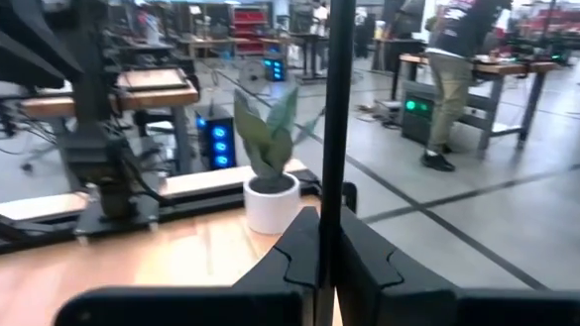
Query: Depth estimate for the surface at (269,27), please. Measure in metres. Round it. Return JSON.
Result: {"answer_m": 5.53}
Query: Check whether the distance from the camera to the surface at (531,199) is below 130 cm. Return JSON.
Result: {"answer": false}
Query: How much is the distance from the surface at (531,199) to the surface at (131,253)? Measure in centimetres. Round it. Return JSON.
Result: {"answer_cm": 262}
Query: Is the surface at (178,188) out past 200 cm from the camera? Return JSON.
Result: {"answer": false}
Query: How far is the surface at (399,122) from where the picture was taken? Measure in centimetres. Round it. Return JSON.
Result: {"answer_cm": 378}
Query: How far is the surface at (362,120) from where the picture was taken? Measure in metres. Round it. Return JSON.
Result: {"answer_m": 4.11}
